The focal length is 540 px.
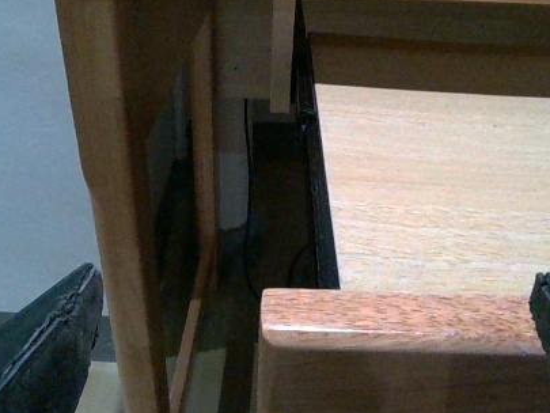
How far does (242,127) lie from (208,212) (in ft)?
0.55

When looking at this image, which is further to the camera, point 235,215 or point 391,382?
point 235,215

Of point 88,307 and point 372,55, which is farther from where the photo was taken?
point 372,55

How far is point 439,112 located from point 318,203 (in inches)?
4.45

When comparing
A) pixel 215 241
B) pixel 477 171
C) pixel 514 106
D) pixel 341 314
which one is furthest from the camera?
pixel 215 241

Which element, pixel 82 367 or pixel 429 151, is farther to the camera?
pixel 429 151

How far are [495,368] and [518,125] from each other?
18.9 cm

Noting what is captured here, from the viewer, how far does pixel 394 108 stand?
0.31m

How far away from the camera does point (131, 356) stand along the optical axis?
0.50 metres

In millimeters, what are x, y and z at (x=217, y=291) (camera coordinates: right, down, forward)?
(-111, 163, 1063)

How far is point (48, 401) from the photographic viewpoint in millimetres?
83

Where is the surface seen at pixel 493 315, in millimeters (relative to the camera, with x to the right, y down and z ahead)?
(61, 30, 153)

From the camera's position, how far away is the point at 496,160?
0.26 meters

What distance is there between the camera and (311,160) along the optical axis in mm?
273

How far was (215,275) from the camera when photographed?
1052 millimetres

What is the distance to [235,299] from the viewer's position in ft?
3.45

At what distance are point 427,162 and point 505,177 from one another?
3.6cm

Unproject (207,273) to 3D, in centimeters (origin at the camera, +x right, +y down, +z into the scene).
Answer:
(-12.3, 12.1, 99.2)

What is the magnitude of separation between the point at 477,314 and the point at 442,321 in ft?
0.04

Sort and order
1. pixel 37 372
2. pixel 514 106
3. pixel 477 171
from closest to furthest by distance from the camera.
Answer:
pixel 37 372
pixel 477 171
pixel 514 106

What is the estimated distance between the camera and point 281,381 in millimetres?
154

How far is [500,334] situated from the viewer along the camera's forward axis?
0.483ft

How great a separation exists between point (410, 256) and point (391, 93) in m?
0.15
